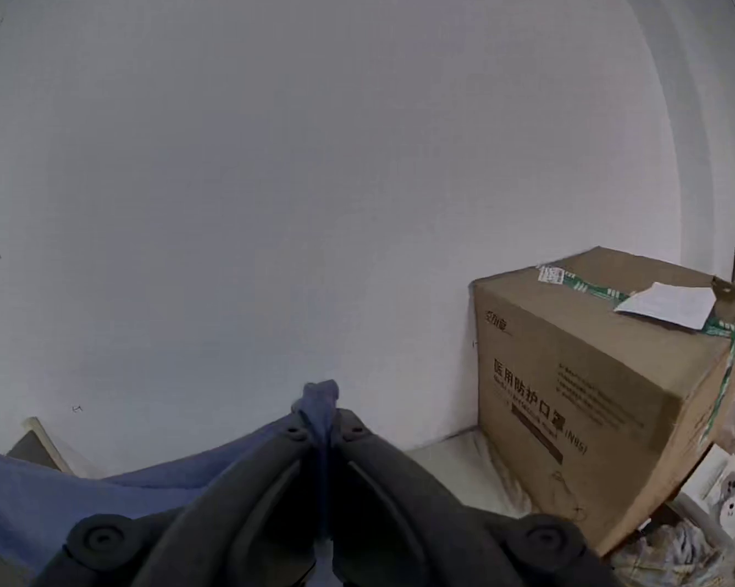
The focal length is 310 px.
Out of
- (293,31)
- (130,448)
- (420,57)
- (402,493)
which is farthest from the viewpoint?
(130,448)

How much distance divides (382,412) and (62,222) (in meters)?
1.006

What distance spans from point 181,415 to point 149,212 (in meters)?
0.542

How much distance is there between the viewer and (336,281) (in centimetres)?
71.3

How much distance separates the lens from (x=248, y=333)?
69.6 cm

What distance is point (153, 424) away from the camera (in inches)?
27.31

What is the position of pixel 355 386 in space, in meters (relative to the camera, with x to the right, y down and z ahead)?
(-0.028, 0.245, 0.796)

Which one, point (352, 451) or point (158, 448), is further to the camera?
point (158, 448)

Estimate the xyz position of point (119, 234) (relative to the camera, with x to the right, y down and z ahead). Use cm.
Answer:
(-57.5, -13.7, 56.2)

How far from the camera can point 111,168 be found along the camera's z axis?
0.518m

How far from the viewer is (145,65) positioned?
471 millimetres

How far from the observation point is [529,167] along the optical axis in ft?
2.462

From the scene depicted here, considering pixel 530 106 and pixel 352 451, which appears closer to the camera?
pixel 352 451

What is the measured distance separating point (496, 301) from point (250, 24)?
2.867ft

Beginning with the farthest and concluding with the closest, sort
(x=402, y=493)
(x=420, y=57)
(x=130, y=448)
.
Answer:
(x=130, y=448)
(x=420, y=57)
(x=402, y=493)

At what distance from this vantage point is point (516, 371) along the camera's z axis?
65.9 cm

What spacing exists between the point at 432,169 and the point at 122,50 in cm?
84.1

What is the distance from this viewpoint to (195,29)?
18.81 inches

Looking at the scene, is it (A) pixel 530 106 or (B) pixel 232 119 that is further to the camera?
(A) pixel 530 106

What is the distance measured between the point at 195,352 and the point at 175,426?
260 millimetres

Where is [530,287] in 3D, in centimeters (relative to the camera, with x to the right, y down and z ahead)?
(39.9, -1.2, 70.3)

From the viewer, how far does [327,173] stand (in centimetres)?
64.5

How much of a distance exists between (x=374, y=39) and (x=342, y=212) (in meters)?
0.441
